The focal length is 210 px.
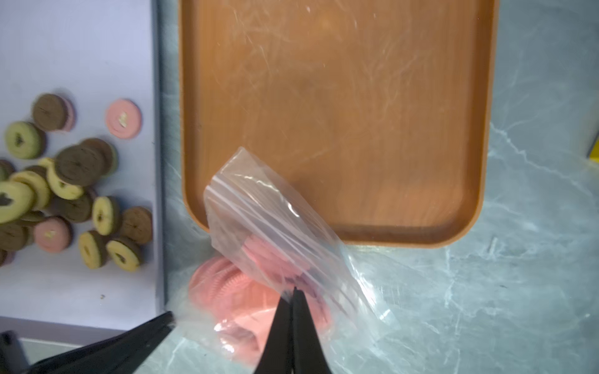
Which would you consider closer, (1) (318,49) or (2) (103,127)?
(1) (318,49)

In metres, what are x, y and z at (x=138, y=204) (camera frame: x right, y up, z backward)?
(-0.138, -0.018, -0.187)

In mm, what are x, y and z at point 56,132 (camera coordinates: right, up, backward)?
(-214, 42, -190)

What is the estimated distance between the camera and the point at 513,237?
15.9cm

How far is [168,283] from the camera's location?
0.633 feet

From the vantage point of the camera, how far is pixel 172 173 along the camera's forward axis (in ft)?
0.606

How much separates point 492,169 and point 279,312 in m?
0.183

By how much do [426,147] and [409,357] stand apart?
16.1cm

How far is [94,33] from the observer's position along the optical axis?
0.180 metres

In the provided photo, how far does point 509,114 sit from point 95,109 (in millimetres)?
336

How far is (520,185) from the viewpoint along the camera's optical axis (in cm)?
15.6

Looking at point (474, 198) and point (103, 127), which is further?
point (103, 127)

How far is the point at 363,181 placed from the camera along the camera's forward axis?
16.4 cm

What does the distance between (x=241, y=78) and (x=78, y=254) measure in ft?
0.712

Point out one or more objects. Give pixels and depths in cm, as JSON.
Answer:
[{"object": "lilac tray", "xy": [81, 48], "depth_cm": 18.2}, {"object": "orange tray", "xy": [356, 113], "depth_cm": 16.1}]

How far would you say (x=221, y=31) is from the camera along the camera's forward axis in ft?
0.552

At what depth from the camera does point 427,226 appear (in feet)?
0.531
